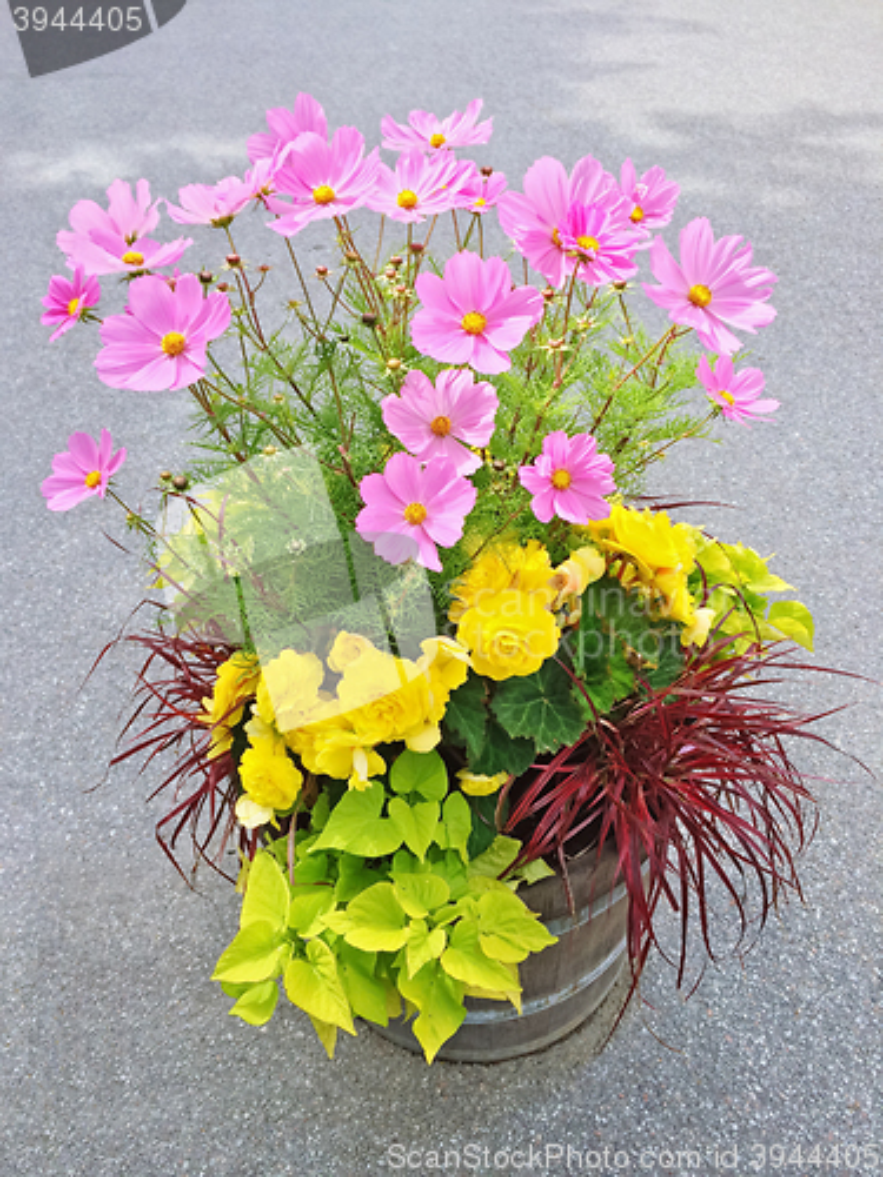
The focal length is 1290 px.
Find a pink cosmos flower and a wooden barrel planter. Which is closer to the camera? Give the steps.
Pink cosmos flower: pixel (161, 335), depth: about 77.8 cm
Wooden barrel planter: pixel (547, 971), depth: about 108.0 cm
Compare the depths: 77.8 < 108.0
Answer: pink cosmos flower
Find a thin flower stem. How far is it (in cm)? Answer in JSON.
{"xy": [632, 373], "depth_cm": 89.7}
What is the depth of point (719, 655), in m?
1.08
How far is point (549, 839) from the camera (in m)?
0.96
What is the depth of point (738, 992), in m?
1.29
